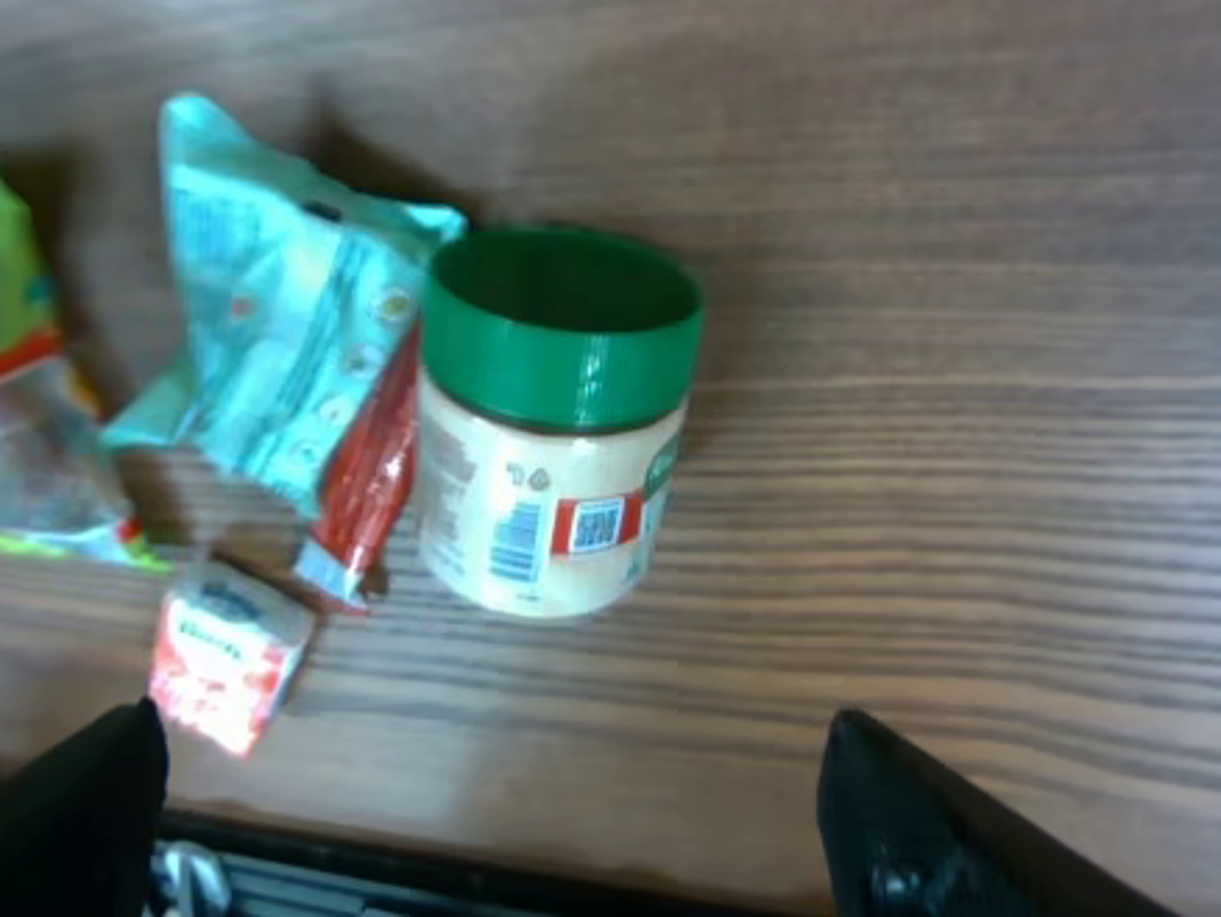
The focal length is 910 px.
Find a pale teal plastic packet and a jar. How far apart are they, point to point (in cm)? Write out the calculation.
Pale teal plastic packet: at (296, 252), depth ~ 22.7 cm
Jar: at (564, 310), depth ~ 19.5 cm
Difference in the image plane ~ 6.7 cm
Depth difference = 22.7 - 19.5 = 3.2 cm
Total distance = sqrt(difference in the image plane**2 + depth difference**2) = sqrt(6.7**2 + 3.2**2) = 7.4 cm
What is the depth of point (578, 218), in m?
0.241
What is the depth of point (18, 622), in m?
0.415
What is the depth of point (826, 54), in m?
0.204
